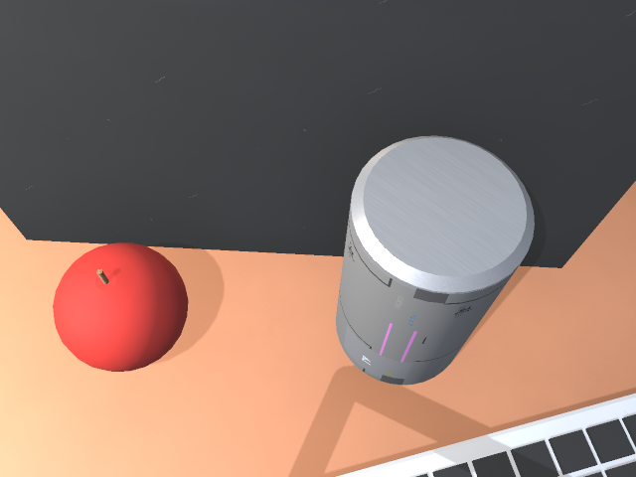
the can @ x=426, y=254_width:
6.5cm
